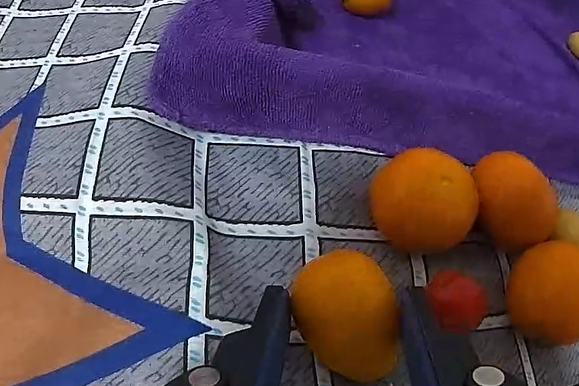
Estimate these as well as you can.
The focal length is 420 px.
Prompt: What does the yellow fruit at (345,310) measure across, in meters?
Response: 0.029 m

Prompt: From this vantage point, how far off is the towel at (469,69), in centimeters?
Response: 22.7 cm

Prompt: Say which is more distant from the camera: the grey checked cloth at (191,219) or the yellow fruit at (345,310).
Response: The grey checked cloth

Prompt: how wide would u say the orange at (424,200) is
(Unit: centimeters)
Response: 4.0 cm

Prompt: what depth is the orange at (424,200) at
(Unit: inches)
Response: 5.6 in

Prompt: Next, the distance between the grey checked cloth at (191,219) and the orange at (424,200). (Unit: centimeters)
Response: 8.0 cm

